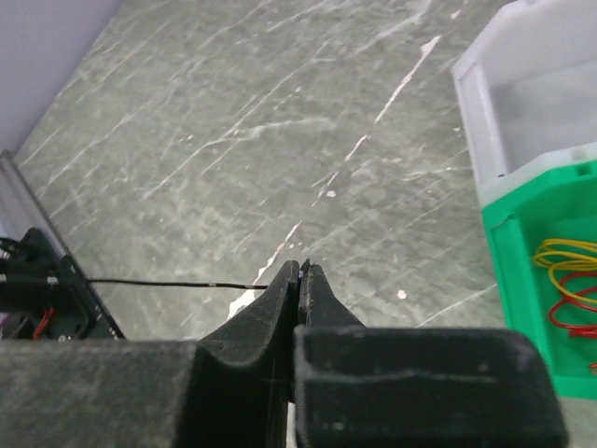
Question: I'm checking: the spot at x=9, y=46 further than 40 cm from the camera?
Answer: yes

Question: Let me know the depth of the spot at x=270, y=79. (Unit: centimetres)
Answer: 44.9

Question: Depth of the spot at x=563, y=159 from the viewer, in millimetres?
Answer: 218

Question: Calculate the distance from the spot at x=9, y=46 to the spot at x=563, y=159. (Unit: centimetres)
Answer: 71.4

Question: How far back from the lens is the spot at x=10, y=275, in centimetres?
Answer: 46.2

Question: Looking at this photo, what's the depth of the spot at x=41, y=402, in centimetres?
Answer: 3.2

